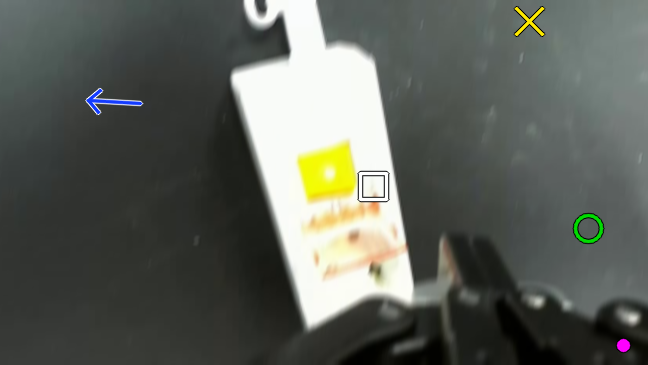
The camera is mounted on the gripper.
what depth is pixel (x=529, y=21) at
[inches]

10.3in.

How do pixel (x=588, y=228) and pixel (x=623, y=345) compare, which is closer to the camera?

Pixel (x=623, y=345).

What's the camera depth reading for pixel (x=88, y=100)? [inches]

8.9in.

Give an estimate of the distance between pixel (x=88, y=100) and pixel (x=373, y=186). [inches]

4.5in.

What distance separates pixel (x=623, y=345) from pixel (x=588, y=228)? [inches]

8.8in.

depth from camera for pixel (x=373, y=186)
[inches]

9.4in.

